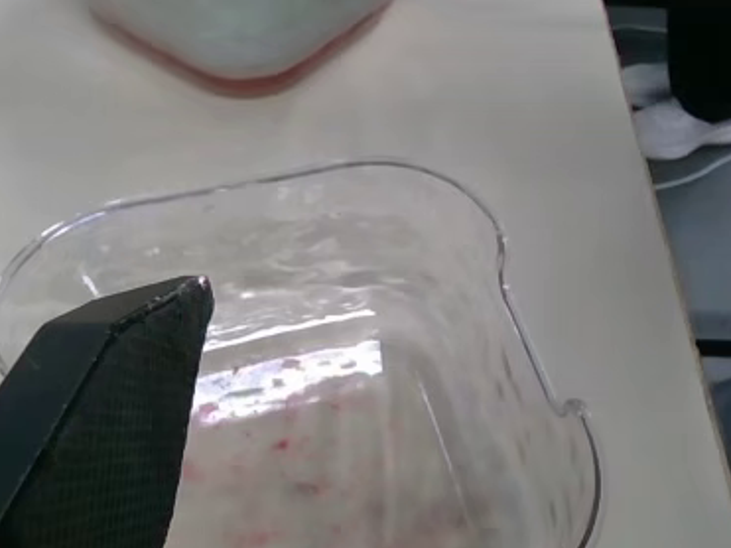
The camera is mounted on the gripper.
how far away is the surface at <668, 539> from the camera in this shot
25.5 cm
What is the depth value of the surface at <270, 259>?
32.5 cm
Am I right that the surface at <663, 355> is closer to the camera than the surface at <359, 99>, or not? (yes/no)
Yes
Give me the depth of the surface at <180, 302>.
9.3 cm
